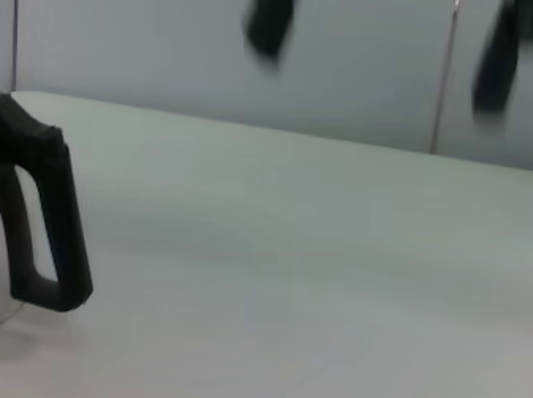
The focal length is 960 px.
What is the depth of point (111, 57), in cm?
87.2
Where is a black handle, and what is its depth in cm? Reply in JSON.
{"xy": [10, 138], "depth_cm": 45.2}
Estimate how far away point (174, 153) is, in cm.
76.8
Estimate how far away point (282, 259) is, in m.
0.609
